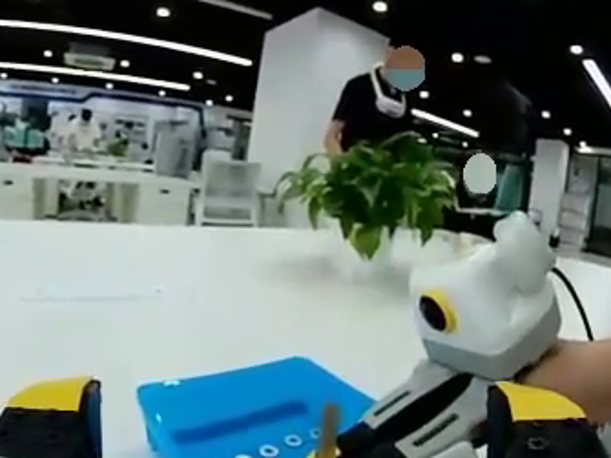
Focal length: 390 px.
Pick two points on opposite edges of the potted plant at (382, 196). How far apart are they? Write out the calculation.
Actual size ≈ 34.4 cm
Edge pixels: (309, 213), (455, 180)
Size in pixels = √((455 - 309)² + (213 - 180)²) = 150 px
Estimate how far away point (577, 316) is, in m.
0.643
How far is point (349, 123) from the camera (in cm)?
177.7
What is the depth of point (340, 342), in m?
0.509
